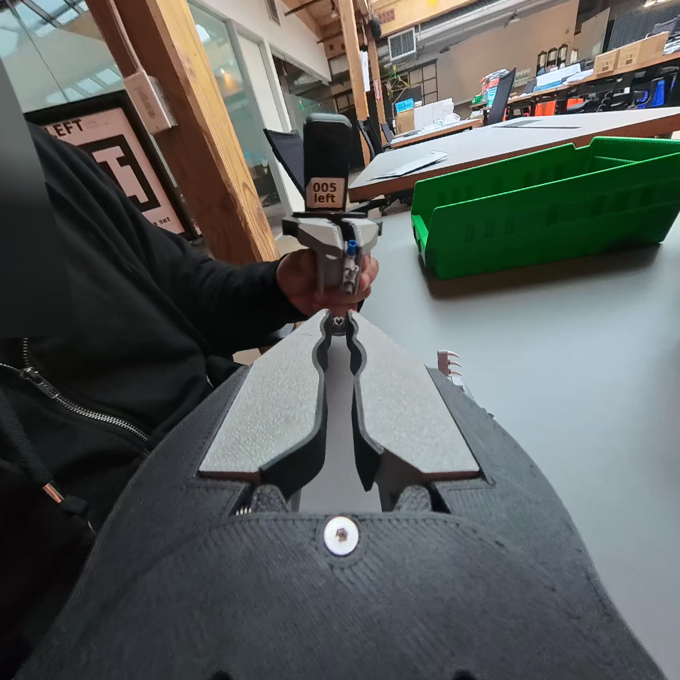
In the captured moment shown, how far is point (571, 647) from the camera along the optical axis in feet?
0.127

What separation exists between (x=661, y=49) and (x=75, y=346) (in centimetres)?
359.4

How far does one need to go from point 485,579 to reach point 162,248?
442 mm

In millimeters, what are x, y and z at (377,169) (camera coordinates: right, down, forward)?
(133, -605, 1012)

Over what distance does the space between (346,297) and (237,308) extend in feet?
0.564

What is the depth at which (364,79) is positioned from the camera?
13.164 feet

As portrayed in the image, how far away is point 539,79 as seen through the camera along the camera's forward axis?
145.44 inches

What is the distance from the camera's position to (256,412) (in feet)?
0.258

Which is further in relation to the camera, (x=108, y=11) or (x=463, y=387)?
(x=108, y=11)

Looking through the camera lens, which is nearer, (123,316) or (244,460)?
(244,460)

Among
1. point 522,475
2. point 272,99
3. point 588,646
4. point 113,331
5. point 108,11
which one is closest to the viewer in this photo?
point 588,646

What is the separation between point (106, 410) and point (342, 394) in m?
0.213

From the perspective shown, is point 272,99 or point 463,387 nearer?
point 463,387

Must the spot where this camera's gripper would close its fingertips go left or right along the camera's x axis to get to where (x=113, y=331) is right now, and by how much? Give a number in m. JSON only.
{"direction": "left", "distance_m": 0.227}

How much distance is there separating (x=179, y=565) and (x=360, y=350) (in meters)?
0.075

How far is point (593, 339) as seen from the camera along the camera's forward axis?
10.11 inches

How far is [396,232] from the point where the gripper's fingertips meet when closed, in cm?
55.7

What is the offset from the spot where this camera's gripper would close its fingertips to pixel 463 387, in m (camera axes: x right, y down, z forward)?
(0.101, 0.053, 0.080)

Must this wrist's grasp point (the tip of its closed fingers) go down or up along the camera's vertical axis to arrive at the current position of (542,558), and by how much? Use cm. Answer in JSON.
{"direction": "down", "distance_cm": 5.3}

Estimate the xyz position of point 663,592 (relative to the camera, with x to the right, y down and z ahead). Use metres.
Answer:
(0.145, 0.113, 0.128)

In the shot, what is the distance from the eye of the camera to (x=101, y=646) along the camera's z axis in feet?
0.126

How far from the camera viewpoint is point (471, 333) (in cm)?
30.4

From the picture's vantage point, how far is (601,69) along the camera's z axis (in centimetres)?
233.6

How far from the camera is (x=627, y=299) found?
288 mm

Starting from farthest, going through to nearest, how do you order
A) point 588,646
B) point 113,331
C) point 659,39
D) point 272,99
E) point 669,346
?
point 272,99, point 659,39, point 113,331, point 669,346, point 588,646

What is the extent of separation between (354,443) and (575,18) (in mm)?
7884

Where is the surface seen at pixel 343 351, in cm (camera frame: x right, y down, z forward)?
(0.4, 1.4, 33.3)
